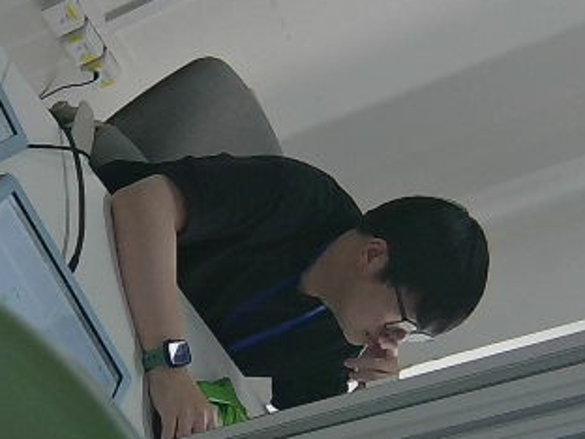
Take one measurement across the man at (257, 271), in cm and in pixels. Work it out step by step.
Real span ≈ 52.7 cm
Endpoints: (127, 303), (474, 220)
Span in pixels = √((474 - 127)² + (303 - 220)²) = 357 px
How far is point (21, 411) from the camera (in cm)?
19.9
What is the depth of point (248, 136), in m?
1.770
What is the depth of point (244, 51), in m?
2.507
